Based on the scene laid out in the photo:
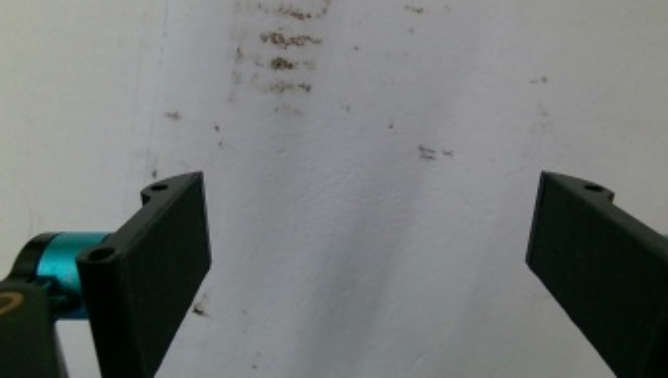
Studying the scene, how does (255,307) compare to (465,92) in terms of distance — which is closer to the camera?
(465,92)

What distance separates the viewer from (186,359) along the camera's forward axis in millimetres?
235

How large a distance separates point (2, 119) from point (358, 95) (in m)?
0.188

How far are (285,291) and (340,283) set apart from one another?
0.029 metres

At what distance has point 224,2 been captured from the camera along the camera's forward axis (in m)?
0.201

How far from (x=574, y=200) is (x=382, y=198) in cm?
11.9

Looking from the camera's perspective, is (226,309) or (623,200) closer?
(623,200)

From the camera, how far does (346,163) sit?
8.16 inches

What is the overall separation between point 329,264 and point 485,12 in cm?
13.8

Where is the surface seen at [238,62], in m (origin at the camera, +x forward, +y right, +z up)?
(0.205, -0.046, 0.061)

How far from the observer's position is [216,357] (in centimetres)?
23.2

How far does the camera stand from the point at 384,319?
21.8 centimetres

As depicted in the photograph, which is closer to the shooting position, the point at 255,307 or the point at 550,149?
the point at 550,149

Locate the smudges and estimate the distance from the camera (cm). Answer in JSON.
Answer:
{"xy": [283, 34], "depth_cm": 20.1}

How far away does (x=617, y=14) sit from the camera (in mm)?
185

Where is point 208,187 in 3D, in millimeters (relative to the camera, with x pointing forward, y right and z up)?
(217, -64, 1)

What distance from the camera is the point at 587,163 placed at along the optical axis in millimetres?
196

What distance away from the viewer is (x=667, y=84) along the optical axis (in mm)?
187
